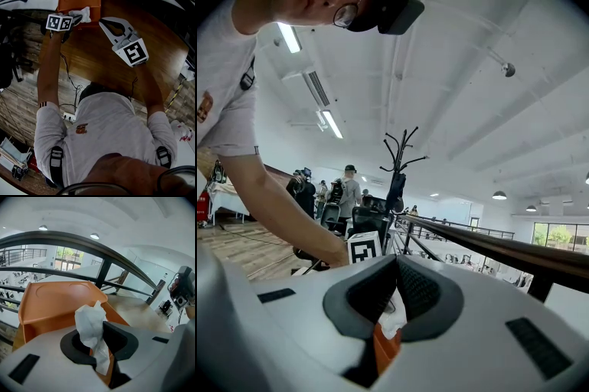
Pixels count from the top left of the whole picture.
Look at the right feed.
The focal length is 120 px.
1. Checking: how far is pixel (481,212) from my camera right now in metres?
5.69
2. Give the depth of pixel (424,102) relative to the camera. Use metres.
2.53
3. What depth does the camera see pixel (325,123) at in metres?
2.79
